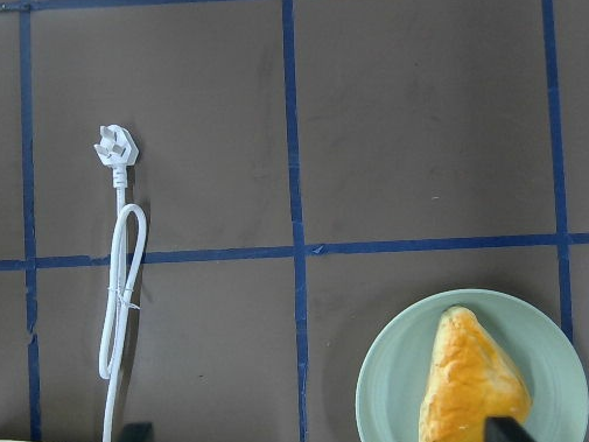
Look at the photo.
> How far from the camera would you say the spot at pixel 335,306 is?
about 19.0 in
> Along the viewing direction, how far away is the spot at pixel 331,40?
about 19.3 in
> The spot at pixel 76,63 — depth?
about 19.2 in
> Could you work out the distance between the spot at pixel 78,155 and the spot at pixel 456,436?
about 16.0 in
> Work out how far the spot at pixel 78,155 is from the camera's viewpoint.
about 19.2 in
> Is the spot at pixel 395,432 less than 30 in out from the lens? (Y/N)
Y
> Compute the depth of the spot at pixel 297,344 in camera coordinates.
about 19.0 in
